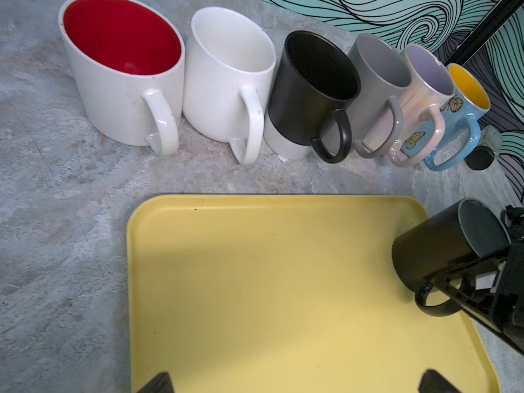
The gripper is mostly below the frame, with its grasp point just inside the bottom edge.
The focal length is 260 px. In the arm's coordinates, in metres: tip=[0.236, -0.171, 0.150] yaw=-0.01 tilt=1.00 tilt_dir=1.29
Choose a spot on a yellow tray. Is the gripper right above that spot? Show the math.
Yellow tray: at (289, 335)
Going straight down, the gripper lands at: (223, 382)
Offset right in the picture ~ 0.057 m
Offset up in the picture ~ 0.036 m
Picture right, in the arm's axes = (cos(yaw), sin(yaw)) = (cos(-0.01), sin(-0.01)) = (1.000, -0.010)
Picture up, in the arm's axes = (-sin(yaw), cos(yaw)) = (0.010, 1.000)
Move = offset right * picture right + offset up * picture up = 0.057 * (1.000, -0.010) + 0.036 * (0.010, 1.000) = (0.057, 0.035) m
Target = tip + move = (0.236, -0.171) + (0.057, 0.035) = (0.293, -0.136) m
Length of the move = sqrt(0.057**2 + 0.035**2) = 0.067 m
Lined up (within 0.02 m)? 0.067 >= 0.02, so no
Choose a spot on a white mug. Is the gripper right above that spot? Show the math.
White mug: at (123, 44)
Going straight down, the gripper lands at: (223, 382)
Offset right in the picture ~ -0.129 m
Offset up in the picture ~ 0.253 m
Picture right, in the arm's axes = (cos(yaw), sin(yaw)) = (cos(-0.01), sin(-0.01)) = (1.000, -0.010)
Picture up, in the arm's axes = (-sin(yaw), cos(yaw)) = (0.010, 1.000)
Move = offset right * picture right + offset up * picture up = -0.129 * (1.000, -0.010) + 0.253 * (0.010, 1.000) = (-0.126, 0.254) m
Target = tip + move = (0.236, -0.171) + (-0.126, 0.254) = (0.110, 0.083) m
Length of the move = sqrt((-0.126)**2 + 0.254**2) = 0.284 m
Lined up (within 0.02 m)? 0.284 >= 0.02, so no
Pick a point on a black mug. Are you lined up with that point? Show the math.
Black mug: at (317, 93)
Going straight down, the gripper lands at: (223, 382)
Offset right in the picture ~ 0.042 m
Offset up in the picture ~ 0.221 m
Picture right, in the arm's axes = (cos(yaw), sin(yaw)) = (cos(-0.01), sin(-0.01)) = (1.000, -0.010)
Picture up, in the arm's axes = (-sin(yaw), cos(yaw)) = (0.010, 1.000)
Move = offset right * picture right + offset up * picture up = 0.042 * (1.000, -0.010) + 0.221 * (0.010, 1.000) = (0.044, 0.221) m
Target = tip + move = (0.236, -0.171) + (0.044, 0.221) = (0.280, 0.050) m
Length of the move = sqrt(0.044**2 + 0.221**2) = 0.225 m
Lined up (within 0.02 m)? 0.225 >= 0.02, so no
